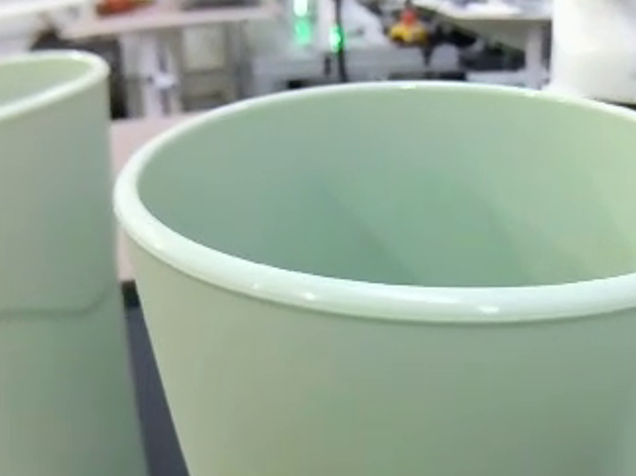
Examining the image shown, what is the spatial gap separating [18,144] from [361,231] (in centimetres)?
7.2

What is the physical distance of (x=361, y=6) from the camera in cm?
216.8

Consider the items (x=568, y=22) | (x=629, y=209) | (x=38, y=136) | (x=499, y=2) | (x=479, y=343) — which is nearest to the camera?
(x=479, y=343)

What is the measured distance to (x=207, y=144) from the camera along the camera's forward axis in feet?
0.328

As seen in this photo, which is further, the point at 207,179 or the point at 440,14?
the point at 440,14

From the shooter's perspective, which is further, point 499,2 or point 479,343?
point 499,2

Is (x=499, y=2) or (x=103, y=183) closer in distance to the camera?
(x=103, y=183)

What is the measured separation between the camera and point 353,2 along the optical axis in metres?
2.155

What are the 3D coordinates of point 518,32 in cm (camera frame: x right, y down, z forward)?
(62.6, -66.8, 217.7)

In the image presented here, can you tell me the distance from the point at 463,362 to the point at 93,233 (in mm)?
126

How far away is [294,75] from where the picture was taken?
207.6 cm

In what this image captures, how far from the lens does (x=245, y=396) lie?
0.215ft

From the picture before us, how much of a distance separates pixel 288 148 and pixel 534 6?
2203 mm

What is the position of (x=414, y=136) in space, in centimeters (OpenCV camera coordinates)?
(1.5, -1.6, 11.3)

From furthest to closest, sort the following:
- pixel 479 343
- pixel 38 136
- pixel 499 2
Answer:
1. pixel 499 2
2. pixel 38 136
3. pixel 479 343

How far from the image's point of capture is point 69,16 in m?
3.056

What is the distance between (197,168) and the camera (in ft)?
0.324

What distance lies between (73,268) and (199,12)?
70.02 inches

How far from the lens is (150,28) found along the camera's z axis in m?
1.760

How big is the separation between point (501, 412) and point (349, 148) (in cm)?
6.3

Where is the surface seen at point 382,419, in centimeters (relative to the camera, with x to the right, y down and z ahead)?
(0.5, 1.5, 6.0)

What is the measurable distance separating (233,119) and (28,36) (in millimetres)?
3509

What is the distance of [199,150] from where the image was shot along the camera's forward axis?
99 mm
